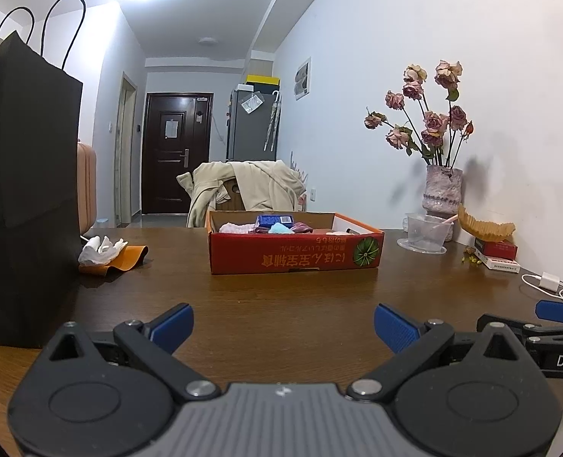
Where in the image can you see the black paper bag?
(23, 194)

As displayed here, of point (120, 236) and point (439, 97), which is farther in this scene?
point (439, 97)

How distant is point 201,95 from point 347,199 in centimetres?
386.3

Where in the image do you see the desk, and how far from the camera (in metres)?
(286, 305), 0.372 metres

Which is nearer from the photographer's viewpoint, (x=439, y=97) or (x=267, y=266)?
(x=267, y=266)

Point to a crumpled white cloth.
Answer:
(102, 248)

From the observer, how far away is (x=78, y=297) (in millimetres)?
322

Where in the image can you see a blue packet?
(275, 220)

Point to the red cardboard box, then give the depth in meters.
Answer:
(294, 254), 0.487 meters

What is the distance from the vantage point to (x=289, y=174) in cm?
133.2

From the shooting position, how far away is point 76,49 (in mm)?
1895

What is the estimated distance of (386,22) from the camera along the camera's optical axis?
3.649 feet

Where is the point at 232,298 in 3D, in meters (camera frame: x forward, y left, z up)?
(0.382, 0.067, -0.096)

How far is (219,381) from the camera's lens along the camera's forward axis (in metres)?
0.221

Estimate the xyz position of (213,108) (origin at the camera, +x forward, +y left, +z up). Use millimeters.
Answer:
(4461, 1168, 2047)

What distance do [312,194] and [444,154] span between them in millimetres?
1364

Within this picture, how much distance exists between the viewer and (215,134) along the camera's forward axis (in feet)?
15.047

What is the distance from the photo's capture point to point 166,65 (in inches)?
150.34

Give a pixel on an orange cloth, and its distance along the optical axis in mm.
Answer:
[122, 257], 456 mm

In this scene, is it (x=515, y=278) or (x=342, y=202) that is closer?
(x=515, y=278)

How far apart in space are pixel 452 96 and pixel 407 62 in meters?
0.589

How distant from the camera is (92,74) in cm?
204.6

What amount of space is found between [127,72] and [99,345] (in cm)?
408.3
